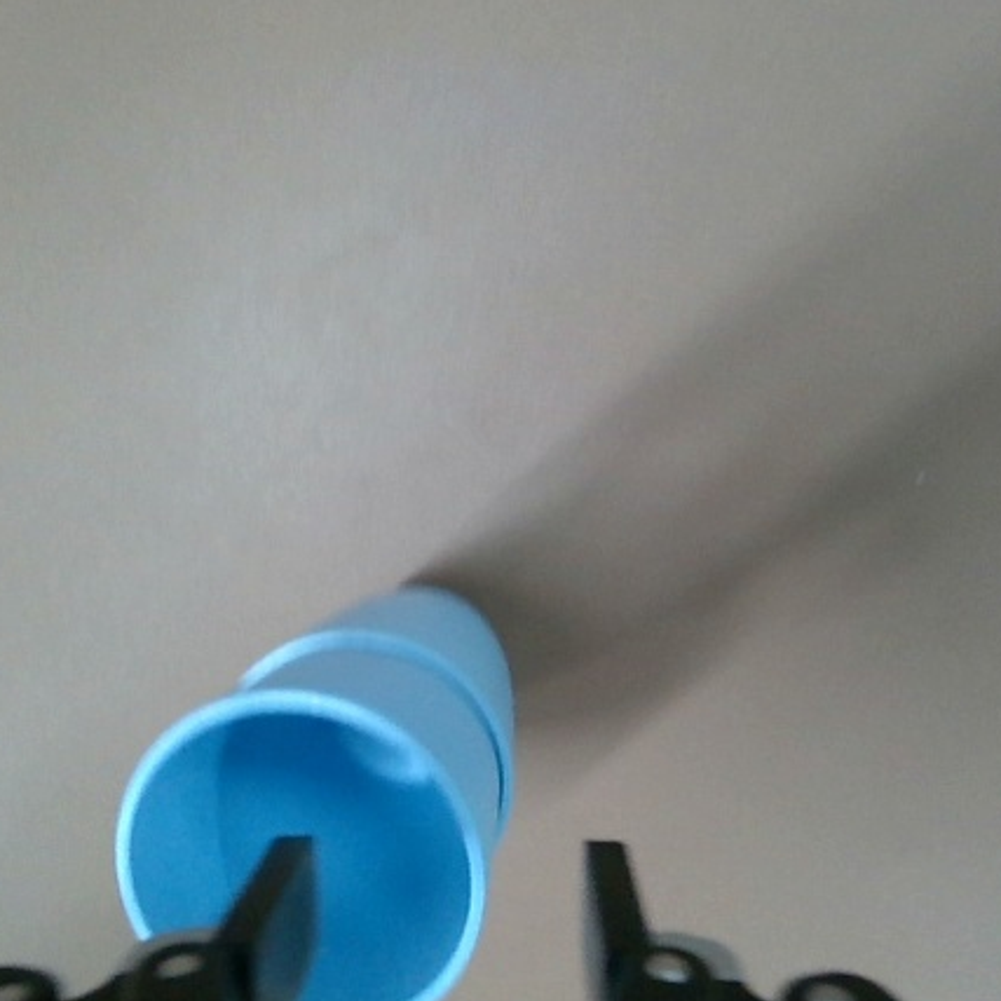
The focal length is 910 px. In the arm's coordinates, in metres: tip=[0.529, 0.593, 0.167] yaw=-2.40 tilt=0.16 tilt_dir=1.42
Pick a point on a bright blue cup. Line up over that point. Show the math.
Bright blue cup: pixel (350, 770)
Where the gripper would land: (476, 822)
Offset right in the image ≈ -0.055 m
Offset up in the image ≈ -0.031 m, ignoring height (the point only appears above the landing spot because of the viewpoint)
Image right, in the arm's axes = (cos(yaw), sin(yaw)) = (cos(-2.40), sin(-2.40)) = (-0.737, -0.675)
Image up, in the arm's axes = (-sin(yaw), cos(yaw)) = (0.675, -0.737)
Move = offset right × image right + offset up × image up = -0.055 × (-0.737, -0.675) + (-0.031) × (0.675, -0.737) = (0.020, 0.060) m
Goal = tip + move = (0.529, 0.593) + (0.020, 0.060) = (0.549, 0.653) m
Distance to move = √(0.020² + 0.060²) = 0.063 m
Lined up to begin with (within 0.02 m)? 0.063 ≥ 0.02, so no
